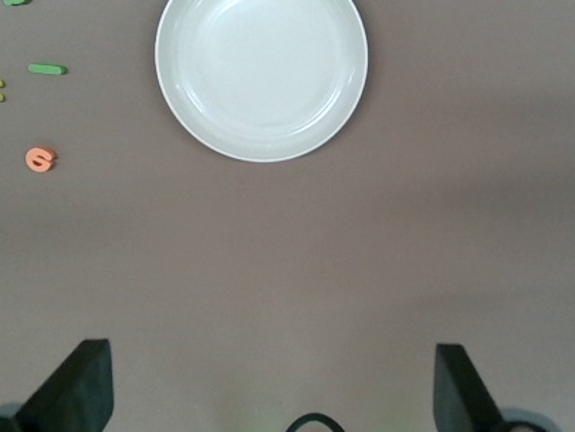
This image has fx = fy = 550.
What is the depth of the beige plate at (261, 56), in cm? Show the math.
Actual size ≈ 20.0 cm
Edge pixels: (154, 56), (368, 56)
Size in pixels = 368 − 154 = 214 px
Depth = focal length × actual size ÷ size in pixels = 550 × 20.0 ÷ 214 = 51.4 cm
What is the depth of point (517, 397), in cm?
65.8
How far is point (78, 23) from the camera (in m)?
0.53
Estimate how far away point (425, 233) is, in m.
0.59
